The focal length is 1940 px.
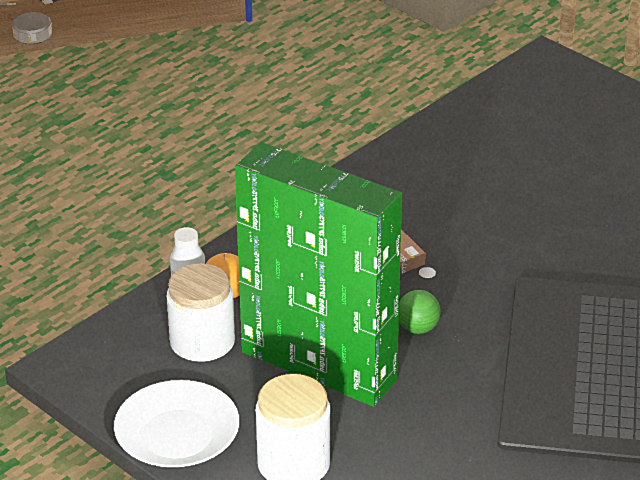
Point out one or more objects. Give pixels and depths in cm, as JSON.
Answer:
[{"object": "jar", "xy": [200, 312], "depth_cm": 243.7}]

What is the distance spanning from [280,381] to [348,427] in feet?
0.474

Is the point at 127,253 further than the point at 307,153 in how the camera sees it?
No

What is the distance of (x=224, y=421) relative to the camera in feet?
7.831

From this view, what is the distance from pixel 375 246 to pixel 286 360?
27.0 centimetres

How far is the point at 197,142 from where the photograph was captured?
13.063ft

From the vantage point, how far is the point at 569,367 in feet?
8.080

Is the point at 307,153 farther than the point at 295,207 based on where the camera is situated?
Yes

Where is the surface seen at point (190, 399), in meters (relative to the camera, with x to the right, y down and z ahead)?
(-0.161, 0.199, 2.421)

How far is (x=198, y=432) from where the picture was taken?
2.385 m

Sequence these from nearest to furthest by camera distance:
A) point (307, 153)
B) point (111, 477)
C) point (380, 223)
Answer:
1. point (380, 223)
2. point (111, 477)
3. point (307, 153)

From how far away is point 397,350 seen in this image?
2430 mm

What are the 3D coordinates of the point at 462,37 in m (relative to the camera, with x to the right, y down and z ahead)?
(0.314, -0.447, 4.289)

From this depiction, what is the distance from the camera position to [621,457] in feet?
7.680

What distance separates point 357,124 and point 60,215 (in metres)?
0.659

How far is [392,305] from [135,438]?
0.353 m

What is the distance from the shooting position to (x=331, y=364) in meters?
2.423

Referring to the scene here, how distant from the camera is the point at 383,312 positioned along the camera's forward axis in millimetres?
2349
